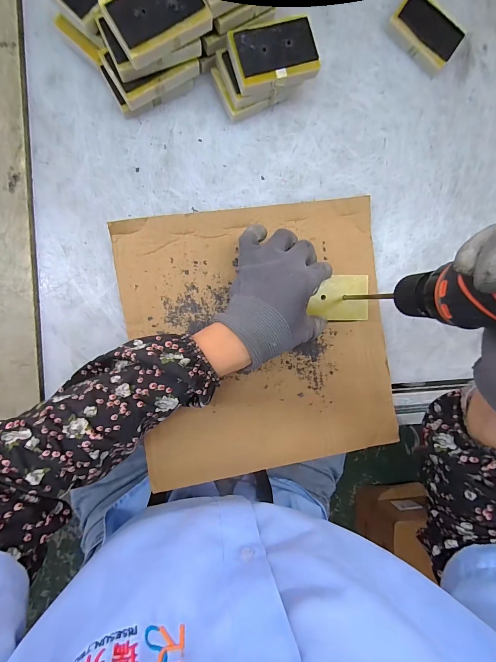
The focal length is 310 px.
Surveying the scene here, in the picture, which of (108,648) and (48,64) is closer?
(108,648)

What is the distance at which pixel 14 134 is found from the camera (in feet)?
1.05

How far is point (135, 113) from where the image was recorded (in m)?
0.33

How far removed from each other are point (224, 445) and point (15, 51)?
1.504 ft

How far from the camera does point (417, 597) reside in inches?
8.44

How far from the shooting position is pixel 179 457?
337 millimetres

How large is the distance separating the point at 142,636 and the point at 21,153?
0.41 m

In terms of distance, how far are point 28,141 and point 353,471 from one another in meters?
1.30

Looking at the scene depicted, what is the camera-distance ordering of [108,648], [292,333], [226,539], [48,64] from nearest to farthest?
[108,648], [226,539], [292,333], [48,64]

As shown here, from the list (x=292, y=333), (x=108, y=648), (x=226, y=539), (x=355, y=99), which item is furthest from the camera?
(x=355, y=99)

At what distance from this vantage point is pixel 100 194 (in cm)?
33.3

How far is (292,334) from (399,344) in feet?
0.59

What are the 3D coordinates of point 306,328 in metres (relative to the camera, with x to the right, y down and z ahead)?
(0.056, -0.002, 0.301)

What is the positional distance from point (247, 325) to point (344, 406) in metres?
0.18

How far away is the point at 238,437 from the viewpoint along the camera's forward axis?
35.3 cm

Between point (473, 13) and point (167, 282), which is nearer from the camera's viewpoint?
point (167, 282)

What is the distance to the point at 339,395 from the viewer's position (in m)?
0.37

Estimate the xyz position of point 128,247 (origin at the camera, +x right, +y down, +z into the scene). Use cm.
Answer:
(-12.6, -8.9, 33.3)

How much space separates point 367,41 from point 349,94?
0.06 m

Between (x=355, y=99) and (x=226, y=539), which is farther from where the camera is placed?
(x=355, y=99)

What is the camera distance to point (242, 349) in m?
0.27

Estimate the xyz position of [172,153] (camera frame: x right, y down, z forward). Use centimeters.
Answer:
(-8.2, -19.2, 34.1)

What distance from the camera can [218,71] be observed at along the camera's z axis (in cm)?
32.2
